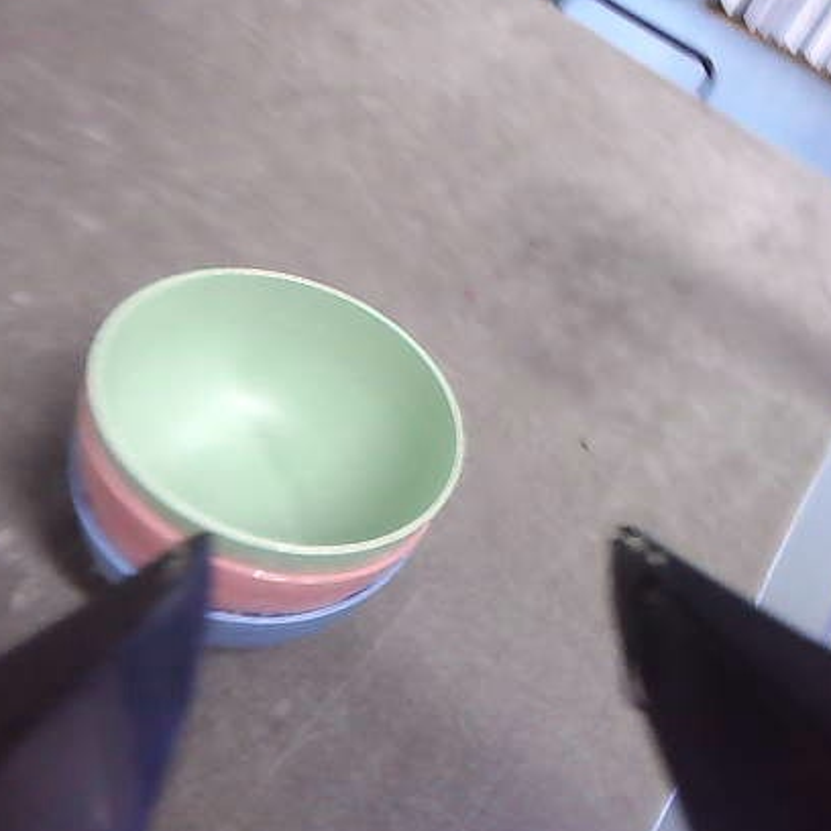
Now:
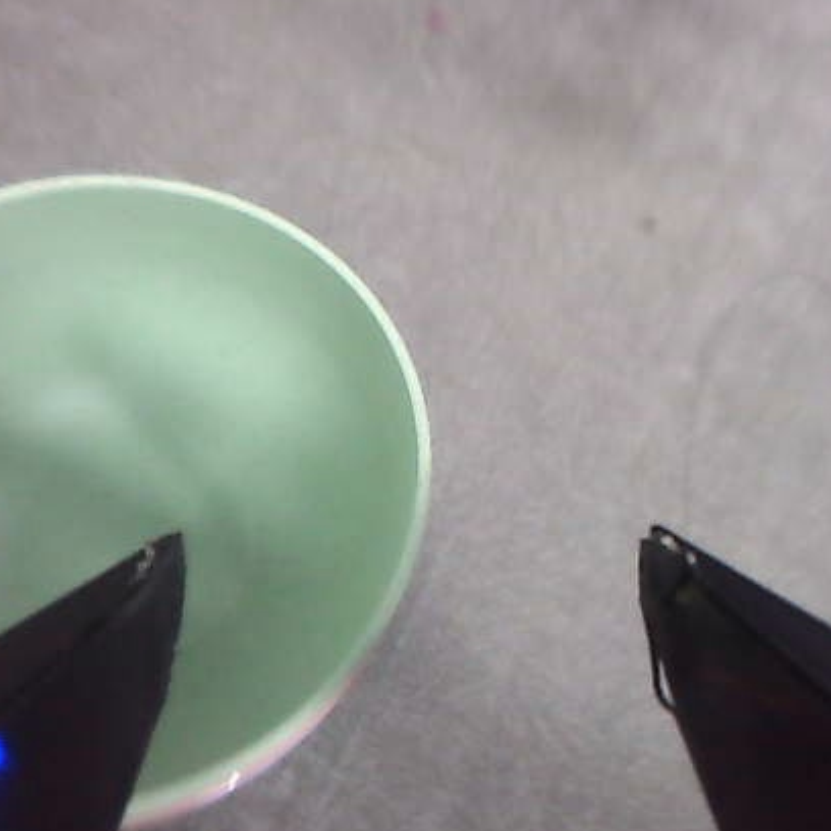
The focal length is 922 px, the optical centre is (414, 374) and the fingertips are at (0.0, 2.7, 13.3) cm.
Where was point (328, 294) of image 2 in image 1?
[413, 381]
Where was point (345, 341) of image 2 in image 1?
[415, 411]
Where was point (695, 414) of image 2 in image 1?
[595, 561]
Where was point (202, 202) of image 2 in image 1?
[344, 304]
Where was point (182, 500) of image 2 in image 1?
[276, 487]
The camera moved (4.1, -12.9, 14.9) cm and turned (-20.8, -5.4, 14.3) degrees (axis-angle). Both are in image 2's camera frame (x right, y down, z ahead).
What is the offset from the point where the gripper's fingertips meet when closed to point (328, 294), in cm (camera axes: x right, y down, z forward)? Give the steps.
Same point in image 1: (413, 381)
Lens distortion: small
Without the rotation = (413, 381) rotated by (20.8, 5.4, -14.3) degrees = (461, 23)
Disparity in y = 23 - 294 = -271 px
Pixels from centre = 23 - 374 = -351 px
Depth = (focal length × move down - pixels from centre × move ahead) / disparity = (922 × (-12.9) - (-351) × 14.9) / (-271) = (-11893.8 - (-5229.9)) / (-271) = -6663.9 / (-271) = 24.6 cm
Right of the camera = (x - centre x) × depth / focal length = (328 - 414) × 24.6 / 922 = -2.3 cm
Down from the camera = (y - centre y) × depth / focal length = (294 - 374) × 24.6 / 922 = -2.1 cm
Offset = (right, down, depth) - fingertips = (-2.3, -2.1, 24.6) - (0.0, 2.7, 13.3) = (-2.3, -4.8, 11.3) cm
Is that point where the fingertips would close? no
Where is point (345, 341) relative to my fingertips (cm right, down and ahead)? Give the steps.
Same point in image 1: (415, 411)
Lens distortion: small
Without the rotation = (415, 411) rotated by (20.8, 5.4, -14.3) degrees = (471, 55)
Disparity in y = 55 - 341 = -286 px
Pixels from centre = 55 - 374 = -319 px
Depth = (focal length × move down - pixels from centre × move ahead) / disparity = (922 × (-12.9) - (-319) × 14.9) / (-286) = (-11893.8 - (-4753.1)) / (-286) = -7140.7 / (-286) = 25.0 cm
Right of the camera = (x - centre x) × depth / focal length = (345 - 414) × 25.0 / 922 = -1.9 cm
Down from the camera = (y - centre y) × depth / focal length = (341 - 374) × 25.0 / 922 = -0.9 cm
Offset = (right, down, depth) - fingertips = (-1.9, -0.9, 25.0) - (0.0, 2.7, 13.3) = (-1.9, -3.6, 11.7) cm
Is that point where the fingertips would close? no
